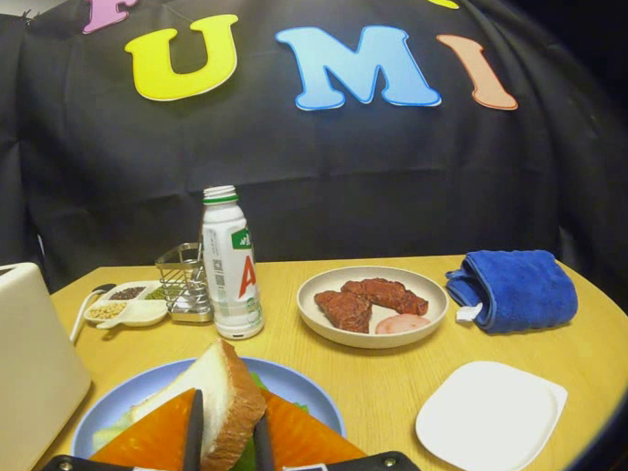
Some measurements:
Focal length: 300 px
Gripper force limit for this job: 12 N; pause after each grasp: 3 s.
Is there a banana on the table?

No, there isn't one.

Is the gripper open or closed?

It is partly open, with its two fingers apart.

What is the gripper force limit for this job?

12 N

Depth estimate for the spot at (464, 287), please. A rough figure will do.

421 millimeters

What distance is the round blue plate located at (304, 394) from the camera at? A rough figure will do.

217 millimeters

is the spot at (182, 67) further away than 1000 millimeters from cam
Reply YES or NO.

NO

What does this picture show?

A gripper with orange fingers reaches over a wooden table set with plates of food, a white bottle and a folded cloth, in front of a black curtain.

